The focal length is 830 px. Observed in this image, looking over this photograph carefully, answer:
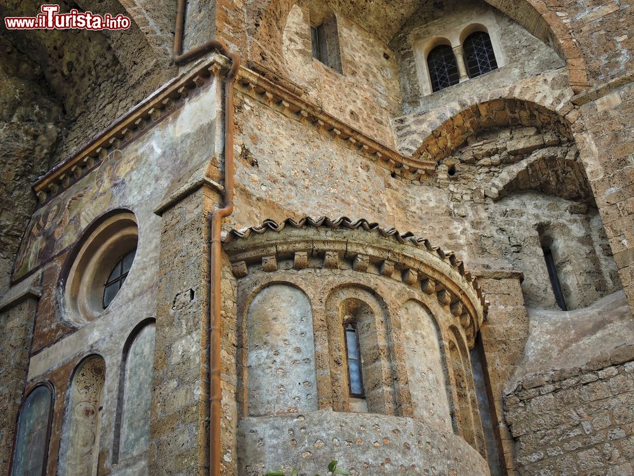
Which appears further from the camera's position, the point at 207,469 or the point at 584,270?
the point at 584,270

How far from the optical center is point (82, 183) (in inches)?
489

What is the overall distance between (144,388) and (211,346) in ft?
4.20

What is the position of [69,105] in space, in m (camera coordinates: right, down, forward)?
(-4.25, -2.28, 14.16)

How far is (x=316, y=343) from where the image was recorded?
29.8ft

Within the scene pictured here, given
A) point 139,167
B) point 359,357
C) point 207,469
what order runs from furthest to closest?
1. point 139,167
2. point 359,357
3. point 207,469

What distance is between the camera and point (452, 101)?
14.1 m

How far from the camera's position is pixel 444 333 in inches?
406

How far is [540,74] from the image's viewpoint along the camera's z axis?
1345 centimetres

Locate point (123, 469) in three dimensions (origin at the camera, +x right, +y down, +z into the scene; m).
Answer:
(-2.10, 2.52, 8.98)

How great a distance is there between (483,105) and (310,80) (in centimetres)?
288

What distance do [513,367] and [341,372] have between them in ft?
11.4

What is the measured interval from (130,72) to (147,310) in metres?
4.73

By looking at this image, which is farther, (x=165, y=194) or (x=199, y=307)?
(x=165, y=194)

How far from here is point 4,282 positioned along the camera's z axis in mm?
12742

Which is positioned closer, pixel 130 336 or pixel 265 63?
pixel 130 336

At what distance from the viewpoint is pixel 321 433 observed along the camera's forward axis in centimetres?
846

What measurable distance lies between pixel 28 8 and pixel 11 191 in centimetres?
307

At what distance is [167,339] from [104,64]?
244 inches

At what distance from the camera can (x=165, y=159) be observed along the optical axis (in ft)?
36.2

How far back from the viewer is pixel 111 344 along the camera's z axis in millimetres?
10102

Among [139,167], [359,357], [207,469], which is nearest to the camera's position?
[207,469]

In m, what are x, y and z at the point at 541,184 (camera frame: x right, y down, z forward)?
(3.65, -0.87, 13.41)
